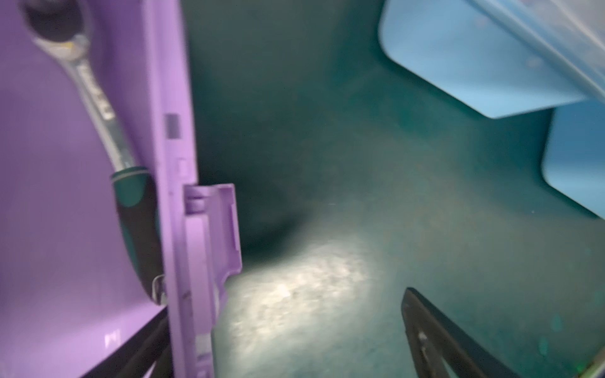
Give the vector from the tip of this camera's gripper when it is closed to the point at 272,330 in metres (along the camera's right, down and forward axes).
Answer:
(-0.018, 0.037, 0.039)

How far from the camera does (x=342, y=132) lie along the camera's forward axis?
14.7 cm

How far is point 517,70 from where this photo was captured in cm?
12.9

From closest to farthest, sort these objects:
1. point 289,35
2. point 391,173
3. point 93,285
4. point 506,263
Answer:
point 93,285 < point 289,35 < point 391,173 < point 506,263

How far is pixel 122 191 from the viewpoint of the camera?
0.090 meters

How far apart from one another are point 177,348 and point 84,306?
8.0cm

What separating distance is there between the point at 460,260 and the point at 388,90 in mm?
146

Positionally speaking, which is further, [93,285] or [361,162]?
[361,162]

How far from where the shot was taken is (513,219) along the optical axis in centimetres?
19.9

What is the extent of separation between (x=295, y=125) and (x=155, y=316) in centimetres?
11.3

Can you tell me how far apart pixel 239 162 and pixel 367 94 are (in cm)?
10.1

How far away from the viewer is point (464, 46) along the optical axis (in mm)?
125

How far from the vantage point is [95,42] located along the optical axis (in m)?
0.101

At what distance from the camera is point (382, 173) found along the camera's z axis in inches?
6.17

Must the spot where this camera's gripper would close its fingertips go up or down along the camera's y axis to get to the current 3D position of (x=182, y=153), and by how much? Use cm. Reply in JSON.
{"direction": "up", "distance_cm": 5.9}

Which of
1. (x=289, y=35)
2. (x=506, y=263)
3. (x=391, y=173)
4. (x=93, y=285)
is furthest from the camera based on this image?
(x=506, y=263)

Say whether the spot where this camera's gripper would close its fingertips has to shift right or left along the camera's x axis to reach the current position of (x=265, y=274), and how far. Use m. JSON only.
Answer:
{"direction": "left", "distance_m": 0.022}

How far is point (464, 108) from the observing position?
0.592 feet

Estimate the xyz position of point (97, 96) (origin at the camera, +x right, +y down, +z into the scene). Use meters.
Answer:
(-0.094, -0.038, 0.098)

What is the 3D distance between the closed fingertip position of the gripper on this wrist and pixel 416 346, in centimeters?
4.9

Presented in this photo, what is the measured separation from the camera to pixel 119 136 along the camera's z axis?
10.0 cm

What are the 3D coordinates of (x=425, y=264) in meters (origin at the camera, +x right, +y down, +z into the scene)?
(0.100, 0.060, 0.169)

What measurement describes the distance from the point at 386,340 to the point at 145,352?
0.521ft

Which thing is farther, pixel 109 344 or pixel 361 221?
pixel 361 221

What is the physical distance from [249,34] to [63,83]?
9.5 cm

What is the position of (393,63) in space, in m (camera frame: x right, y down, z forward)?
(0.070, -0.085, 0.159)
